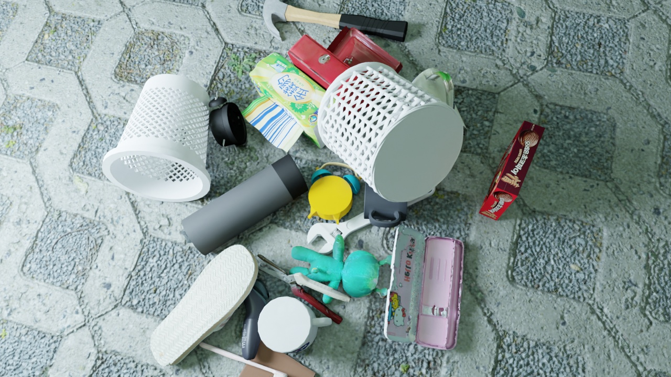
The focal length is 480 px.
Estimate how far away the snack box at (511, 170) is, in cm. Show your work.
Opposite edges: (532, 123), (491, 219)
Real size across the line of sight ≈ 18.7 cm
Size in the image = √((532 − 491)² + (219 − 123)²) = 104 px
Distance = focal length × real size ÷ size in the image = 480 × 18.7 ÷ 104 = 86.3 cm
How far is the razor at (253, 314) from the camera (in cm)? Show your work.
Opposite edges: (260, 279), (244, 358)
Real size across the line of sight ≈ 14.7 cm
Size in the image = √((260 − 244)² + (358 − 279)²) = 81 px
Distance = focal length × real size ÷ size in the image = 480 × 14.7 ÷ 81 = 87.1 cm
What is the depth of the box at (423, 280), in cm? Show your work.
Opposite edges: (434, 236), (419, 345)
Real size across the line of sight ≈ 19.9 cm
Size in the image = √((434 − 419)² + (345 − 236)²) = 110 px
Distance = focal length × real size ÷ size in the image = 480 × 19.9 ÷ 110 = 86.8 cm
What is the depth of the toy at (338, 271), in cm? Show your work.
Opposite edges: (291, 252), (386, 289)
Real size across the line of sight ≈ 18.7 cm
Size in the image = √((386 − 291)² + (289 − 252)²) = 102 px
Distance = focal length × real size ÷ size in the image = 480 × 18.7 ÷ 102 = 88.0 cm
